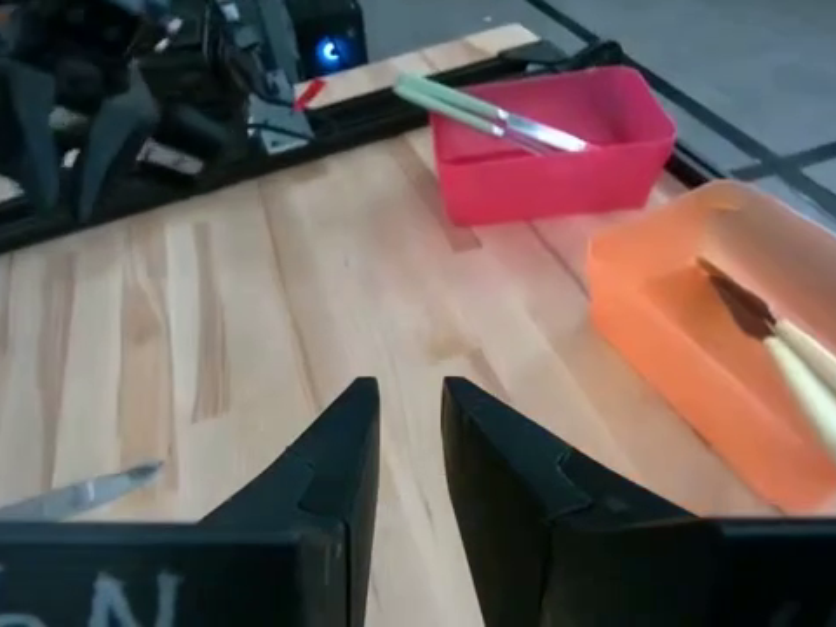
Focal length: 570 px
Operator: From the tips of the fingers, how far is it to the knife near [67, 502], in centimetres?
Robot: about 35 centimetres
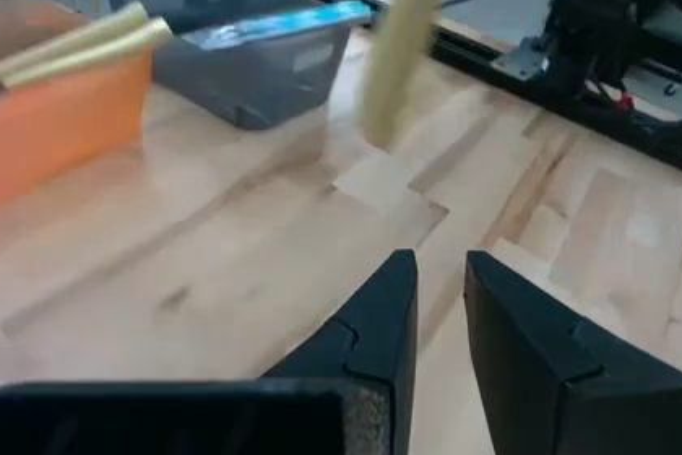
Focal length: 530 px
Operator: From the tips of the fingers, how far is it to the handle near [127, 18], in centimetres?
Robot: about 35 centimetres
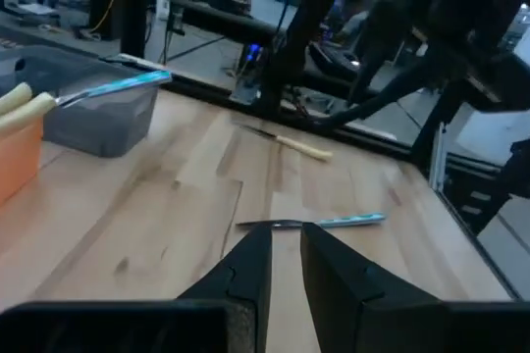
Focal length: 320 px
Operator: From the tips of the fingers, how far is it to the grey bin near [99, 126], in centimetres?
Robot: about 37 centimetres
